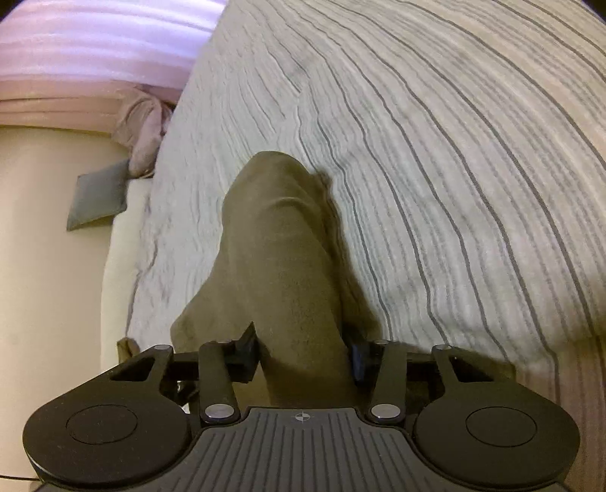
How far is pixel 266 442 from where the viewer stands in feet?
0.163

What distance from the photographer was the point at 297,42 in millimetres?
287

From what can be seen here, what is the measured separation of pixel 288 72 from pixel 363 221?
0.241 m

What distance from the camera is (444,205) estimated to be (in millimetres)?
129

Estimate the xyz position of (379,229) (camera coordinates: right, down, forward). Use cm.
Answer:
(5.2, -1.6, 16.5)

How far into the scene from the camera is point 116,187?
4.572ft

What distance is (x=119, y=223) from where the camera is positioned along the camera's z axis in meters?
1.311

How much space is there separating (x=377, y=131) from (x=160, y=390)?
18.9 cm

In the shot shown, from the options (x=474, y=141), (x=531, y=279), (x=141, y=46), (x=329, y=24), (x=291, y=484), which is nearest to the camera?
(x=291, y=484)

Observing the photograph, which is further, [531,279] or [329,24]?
[329,24]

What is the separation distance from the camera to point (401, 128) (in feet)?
0.511

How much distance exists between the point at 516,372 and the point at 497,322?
0.085 ft

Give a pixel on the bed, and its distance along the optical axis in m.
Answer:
(455, 151), 0.124 m

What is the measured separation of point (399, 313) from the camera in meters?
0.146

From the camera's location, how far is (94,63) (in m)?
1.081

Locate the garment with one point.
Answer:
(280, 246)

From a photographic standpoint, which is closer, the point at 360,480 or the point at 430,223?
the point at 360,480

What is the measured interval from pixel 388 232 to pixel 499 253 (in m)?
0.069

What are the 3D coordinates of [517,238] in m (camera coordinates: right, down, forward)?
(0.098, -0.008, 0.095)
